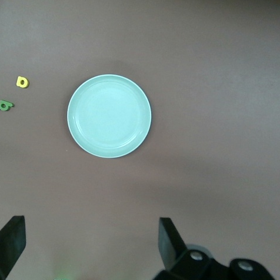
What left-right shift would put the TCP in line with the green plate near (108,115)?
15 mm to the right

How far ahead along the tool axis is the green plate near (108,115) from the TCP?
405 mm

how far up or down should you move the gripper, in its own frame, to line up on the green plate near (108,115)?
72 mm up

